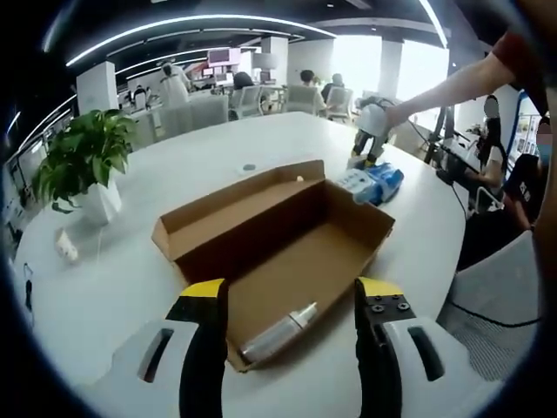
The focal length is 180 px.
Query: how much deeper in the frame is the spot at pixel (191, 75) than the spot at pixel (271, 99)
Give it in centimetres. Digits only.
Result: 66.3
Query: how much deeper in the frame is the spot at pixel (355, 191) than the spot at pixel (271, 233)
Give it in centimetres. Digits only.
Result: 5.8
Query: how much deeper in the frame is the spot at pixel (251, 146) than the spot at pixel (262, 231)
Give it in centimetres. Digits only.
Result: 39.7
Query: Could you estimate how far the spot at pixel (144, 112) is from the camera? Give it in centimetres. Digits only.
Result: 209.7
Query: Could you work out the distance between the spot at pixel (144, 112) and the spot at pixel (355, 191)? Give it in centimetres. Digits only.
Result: 336.8
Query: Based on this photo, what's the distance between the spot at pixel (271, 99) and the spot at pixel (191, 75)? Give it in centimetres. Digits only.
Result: 335.0
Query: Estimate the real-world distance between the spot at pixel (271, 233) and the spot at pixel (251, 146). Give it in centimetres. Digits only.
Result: 47.6
